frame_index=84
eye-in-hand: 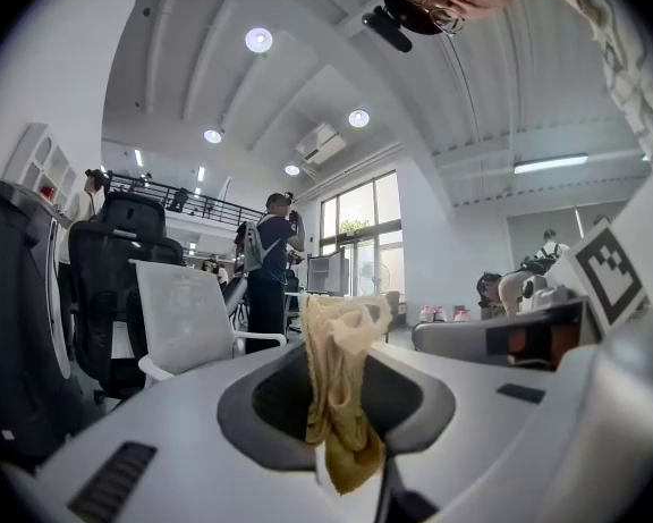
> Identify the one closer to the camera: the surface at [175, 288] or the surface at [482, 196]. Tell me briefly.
Looks like the surface at [175, 288].
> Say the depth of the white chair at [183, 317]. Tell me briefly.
I'd say 0.6 metres.
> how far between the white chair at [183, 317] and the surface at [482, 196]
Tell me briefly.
About 4.5 metres, straight-line.
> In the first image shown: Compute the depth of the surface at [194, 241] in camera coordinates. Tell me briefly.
Roughly 4.8 metres.
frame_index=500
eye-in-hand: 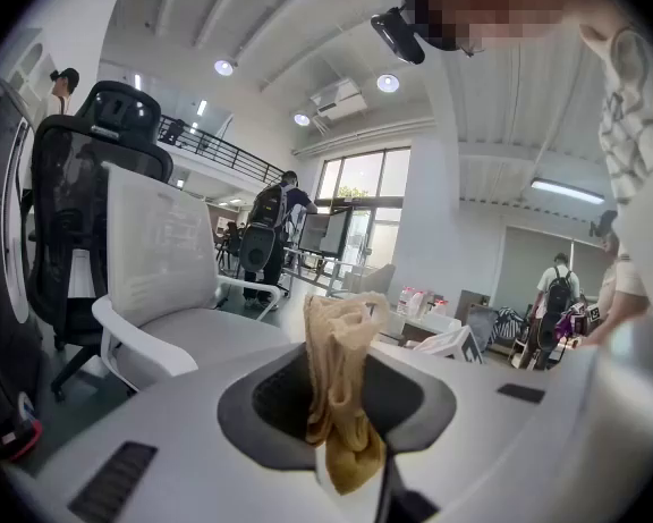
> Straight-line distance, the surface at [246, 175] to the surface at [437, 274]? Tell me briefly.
Around 6.1 metres, point to point.
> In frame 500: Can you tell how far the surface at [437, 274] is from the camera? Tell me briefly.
Close to 3.3 metres.
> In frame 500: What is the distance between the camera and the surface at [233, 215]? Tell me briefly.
About 5.7 metres from the camera.
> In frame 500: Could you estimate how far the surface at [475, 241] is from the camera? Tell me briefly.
That's 2.9 metres.
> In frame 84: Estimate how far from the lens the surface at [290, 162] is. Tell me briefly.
I'd say 5.9 metres.
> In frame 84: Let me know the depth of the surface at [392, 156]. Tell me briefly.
4.4 metres or so.
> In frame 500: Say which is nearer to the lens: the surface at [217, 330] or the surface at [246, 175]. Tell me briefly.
Going with the surface at [217, 330].
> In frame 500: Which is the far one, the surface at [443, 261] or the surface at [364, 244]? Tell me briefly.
That would be the surface at [364, 244].
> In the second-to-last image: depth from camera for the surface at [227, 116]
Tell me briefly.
It's 3.8 metres away.
